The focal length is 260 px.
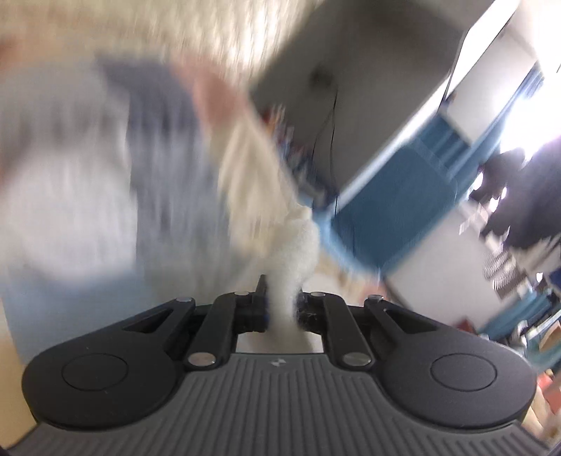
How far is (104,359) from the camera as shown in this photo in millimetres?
51

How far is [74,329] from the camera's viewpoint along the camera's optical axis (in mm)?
156

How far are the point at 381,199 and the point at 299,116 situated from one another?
1.766 feet

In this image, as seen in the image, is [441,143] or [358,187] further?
[441,143]

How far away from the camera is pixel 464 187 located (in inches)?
61.98

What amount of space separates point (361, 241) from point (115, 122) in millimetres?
1121

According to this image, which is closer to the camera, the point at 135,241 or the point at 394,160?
the point at 135,241

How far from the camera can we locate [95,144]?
0.218 meters

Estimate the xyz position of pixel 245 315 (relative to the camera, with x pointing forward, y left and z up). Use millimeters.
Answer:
(96, 14, -37)

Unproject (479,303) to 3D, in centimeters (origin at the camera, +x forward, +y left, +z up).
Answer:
(170.1, -170.3, -72.5)

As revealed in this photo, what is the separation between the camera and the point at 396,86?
989 millimetres

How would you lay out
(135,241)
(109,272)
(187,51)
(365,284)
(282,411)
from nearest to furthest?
(282,411)
(109,272)
(135,241)
(365,284)
(187,51)

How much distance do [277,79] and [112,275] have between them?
0.909 meters

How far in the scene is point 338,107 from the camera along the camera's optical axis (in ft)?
3.652

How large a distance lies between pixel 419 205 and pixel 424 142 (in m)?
0.871

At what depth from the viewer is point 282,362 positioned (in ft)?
0.198

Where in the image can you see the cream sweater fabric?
[290, 259]

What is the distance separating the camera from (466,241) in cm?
169.9
